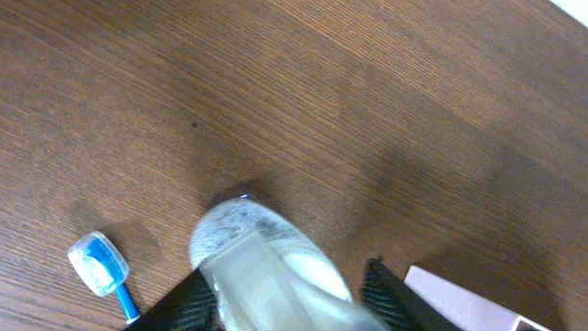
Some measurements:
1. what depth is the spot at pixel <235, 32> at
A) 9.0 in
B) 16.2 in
A
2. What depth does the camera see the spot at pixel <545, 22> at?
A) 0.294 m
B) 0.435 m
A
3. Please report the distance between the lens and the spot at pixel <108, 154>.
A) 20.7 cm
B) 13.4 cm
A
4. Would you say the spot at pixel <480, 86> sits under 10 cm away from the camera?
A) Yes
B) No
B
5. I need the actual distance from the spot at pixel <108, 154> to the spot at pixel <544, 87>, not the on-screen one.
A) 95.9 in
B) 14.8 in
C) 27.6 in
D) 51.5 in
B
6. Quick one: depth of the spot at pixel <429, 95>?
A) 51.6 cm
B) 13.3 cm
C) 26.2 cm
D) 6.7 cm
C
